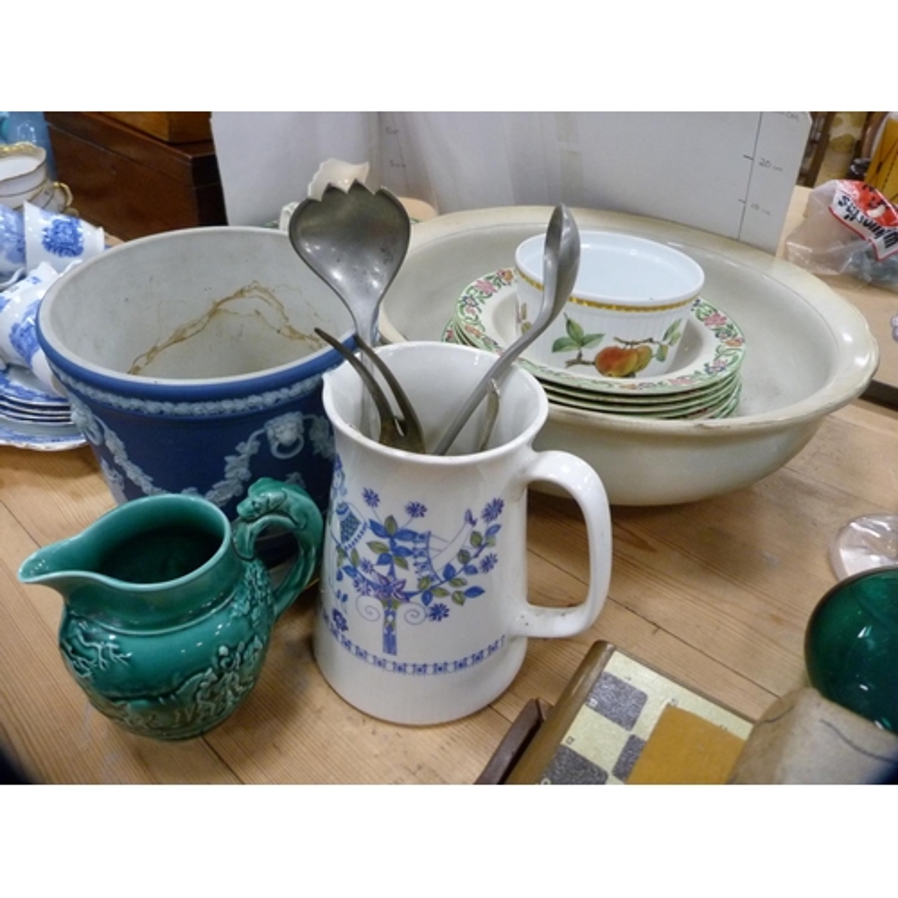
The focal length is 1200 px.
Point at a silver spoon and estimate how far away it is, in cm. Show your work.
Position in the image: (548, 311)
Edge pixels: (444, 453), (575, 221)
Size in the image = √((575 - 444)² + (453 - 221)²) = 266 px
Actual size ≈ 15.5 cm
Depth = focal length · actual size / size in the image = 1200 · 15.5 / 266 = 69.9 cm
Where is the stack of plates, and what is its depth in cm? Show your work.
Position in the image: (616, 396)
Edge pixels: (451, 320), (739, 388)
Size in the image = √((739 - 451)² + (388 - 320)²) = 296 px
Actual size ≈ 19.4 cm
Depth = focal length · actual size / size in the image = 1200 · 19.4 / 296 = 78.6 cm
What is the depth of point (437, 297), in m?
0.92
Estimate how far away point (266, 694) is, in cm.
69.9
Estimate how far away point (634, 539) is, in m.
0.81
